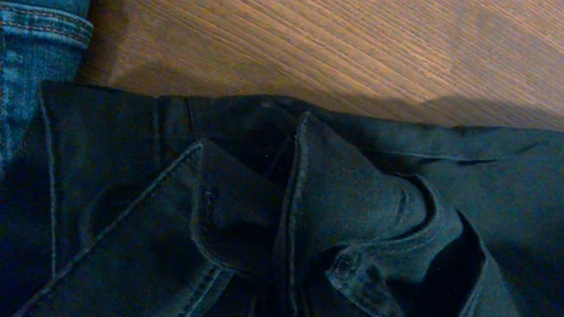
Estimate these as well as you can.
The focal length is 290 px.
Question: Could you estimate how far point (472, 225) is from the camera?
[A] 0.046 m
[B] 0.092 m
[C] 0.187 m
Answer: [C] 0.187 m

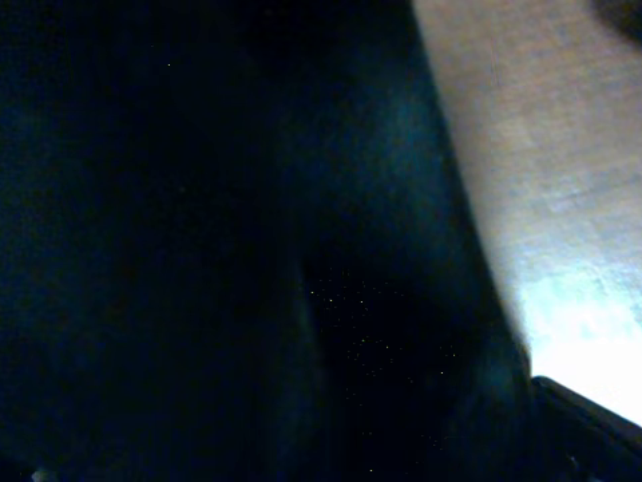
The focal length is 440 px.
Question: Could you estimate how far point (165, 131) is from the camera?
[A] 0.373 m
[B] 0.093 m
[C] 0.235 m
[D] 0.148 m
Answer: [B] 0.093 m

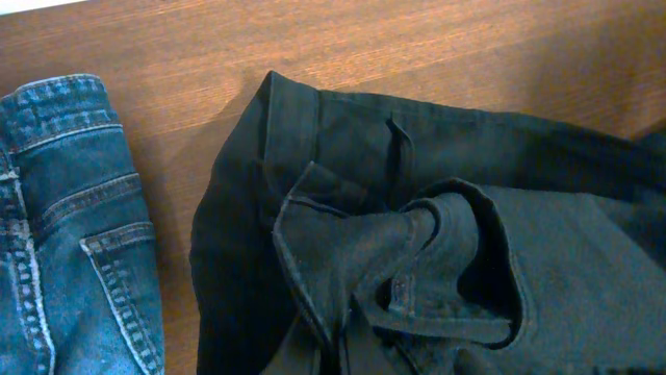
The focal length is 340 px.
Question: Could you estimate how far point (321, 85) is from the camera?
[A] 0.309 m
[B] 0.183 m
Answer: [A] 0.309 m

